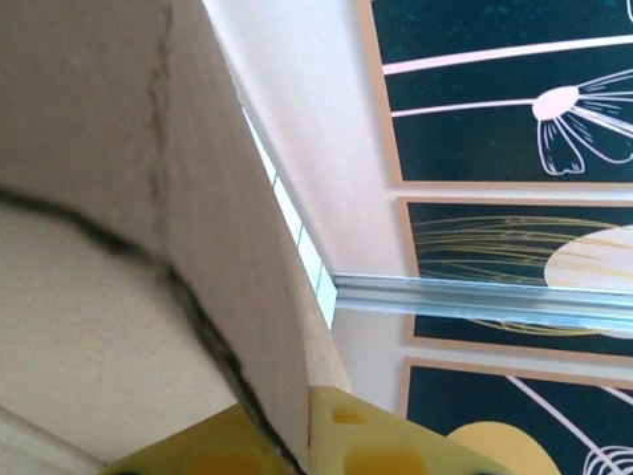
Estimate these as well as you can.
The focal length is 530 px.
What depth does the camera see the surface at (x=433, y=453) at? Roughly 7.0 centimeters
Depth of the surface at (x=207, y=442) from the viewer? Roughly 7.2 centimeters
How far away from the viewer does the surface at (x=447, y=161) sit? Roughly 52.6 centimeters
